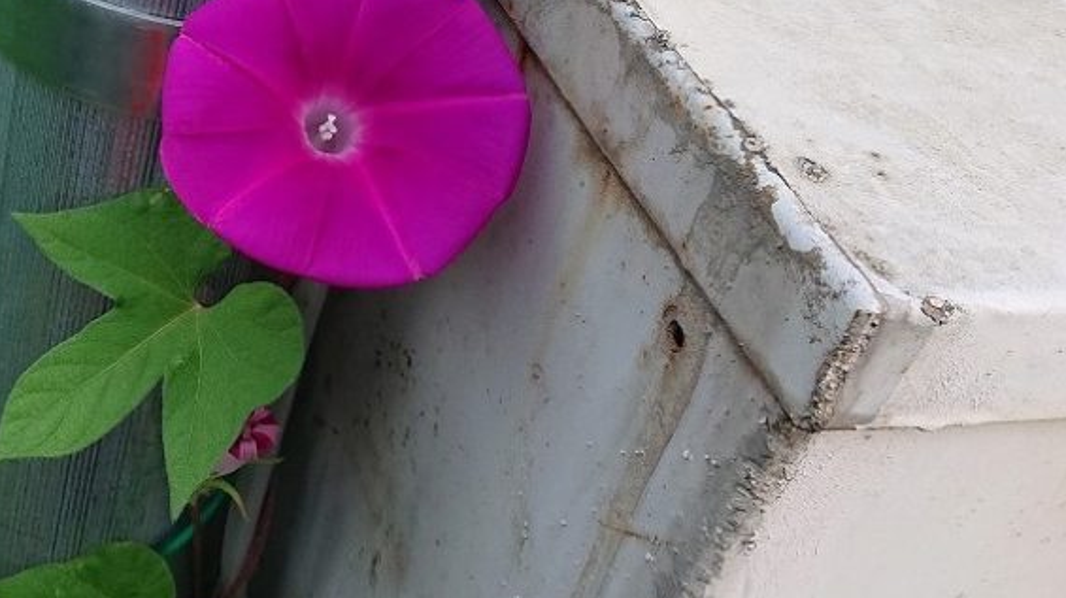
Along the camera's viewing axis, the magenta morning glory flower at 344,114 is 49.1 cm out.
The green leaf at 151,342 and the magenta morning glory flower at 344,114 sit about 6.4 cm from each other.
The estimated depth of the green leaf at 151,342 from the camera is 50.4 cm.
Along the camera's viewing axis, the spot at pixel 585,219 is 46.6 cm out.
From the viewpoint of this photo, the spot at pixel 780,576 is 43.1 cm away.
